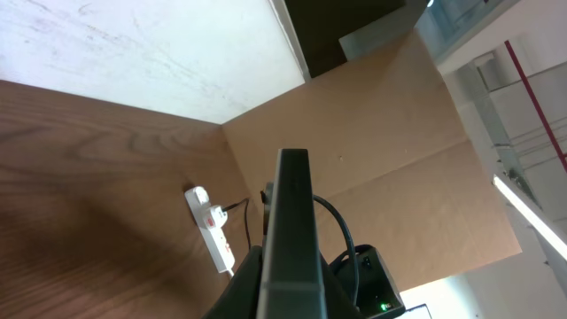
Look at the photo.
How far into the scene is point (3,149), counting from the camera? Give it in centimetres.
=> The camera sees point (3,149) at a depth of 33.8 cm.
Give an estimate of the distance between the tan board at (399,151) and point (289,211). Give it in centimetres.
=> The distance separating the tan board at (399,151) and point (289,211) is roughly 97.2 cm.
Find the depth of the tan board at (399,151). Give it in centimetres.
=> From where the picture was taken, the tan board at (399,151) is about 97.7 cm away.
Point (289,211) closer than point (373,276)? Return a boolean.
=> true
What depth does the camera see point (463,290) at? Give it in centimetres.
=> Point (463,290) is at a depth of 308.5 cm.
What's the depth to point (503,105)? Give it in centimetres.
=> From the viewpoint of this photo, point (503,105) is 277.2 cm away.
